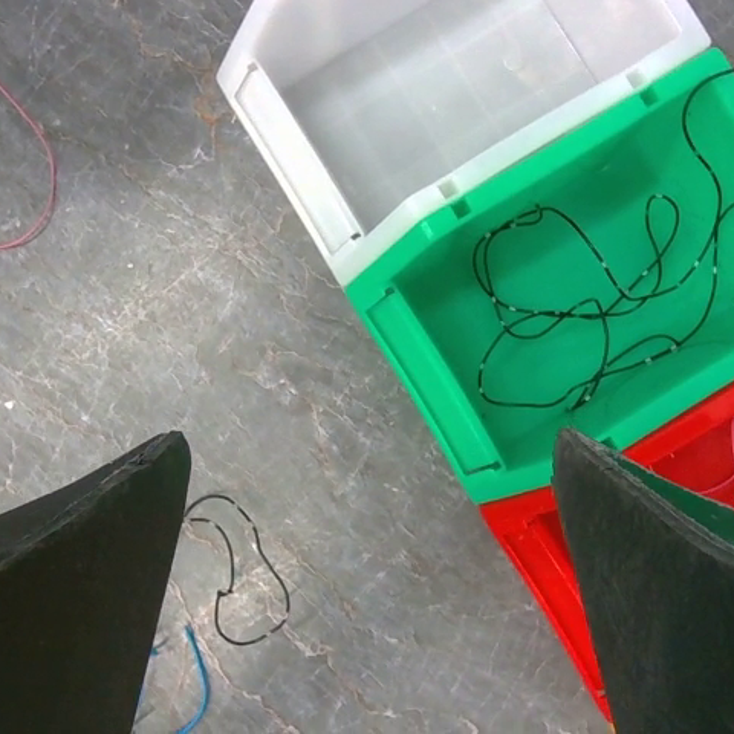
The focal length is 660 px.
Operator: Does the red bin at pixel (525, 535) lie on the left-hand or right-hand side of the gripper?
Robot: Looks like right.
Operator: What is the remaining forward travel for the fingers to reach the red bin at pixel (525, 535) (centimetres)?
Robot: 5.0 centimetres more.
